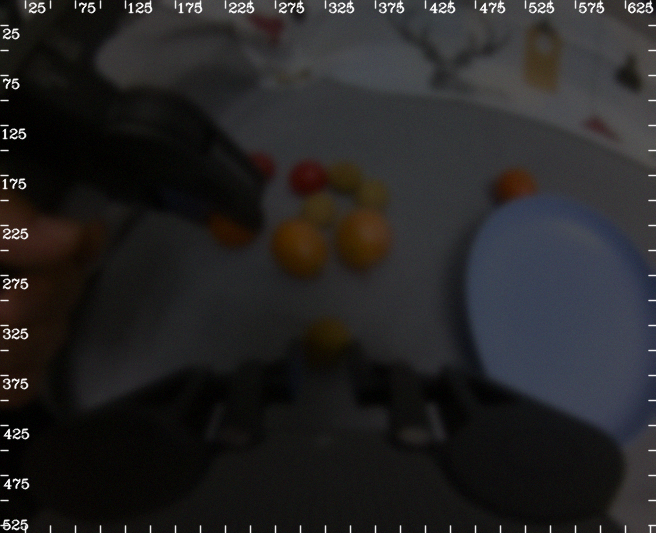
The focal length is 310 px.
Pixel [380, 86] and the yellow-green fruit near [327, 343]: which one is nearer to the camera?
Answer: the yellow-green fruit near [327, 343]
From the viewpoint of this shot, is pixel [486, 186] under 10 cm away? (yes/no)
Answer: no
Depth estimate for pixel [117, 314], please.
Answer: 21.6 cm
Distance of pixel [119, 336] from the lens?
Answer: 20.5 cm
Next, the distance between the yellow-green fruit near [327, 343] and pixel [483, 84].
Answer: 43.5 cm
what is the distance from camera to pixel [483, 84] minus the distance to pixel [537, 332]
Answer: 17.3 cm
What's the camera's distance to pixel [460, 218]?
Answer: 22.8 cm
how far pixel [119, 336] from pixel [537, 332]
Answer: 31.2 cm
